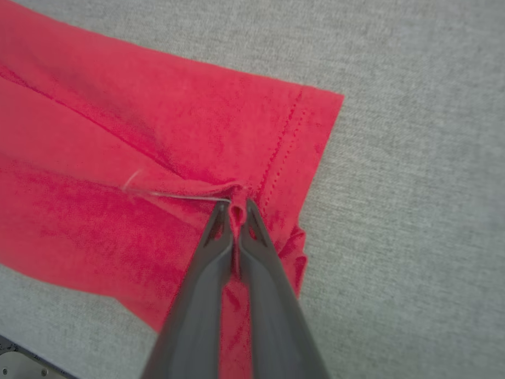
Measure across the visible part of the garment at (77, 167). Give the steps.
Actual span ≈ 12.7 cm
Edge pixels: (45, 280), (115, 39)
Span in the image = √((115 − 45)² + (280 − 39)²) = 251 px
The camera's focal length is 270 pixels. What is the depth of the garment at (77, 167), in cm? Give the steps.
Depth = focal length × actual span ÷ span in the image = 270 × 12.7 ÷ 251 = 13.7 cm
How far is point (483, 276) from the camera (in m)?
0.101
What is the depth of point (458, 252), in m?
0.103
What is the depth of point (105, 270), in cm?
12.9
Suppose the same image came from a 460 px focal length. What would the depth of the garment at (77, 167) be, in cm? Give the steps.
Depth = focal length × actual span ÷ span in the image = 460 × 12.7 ÷ 251 = 23.3 cm
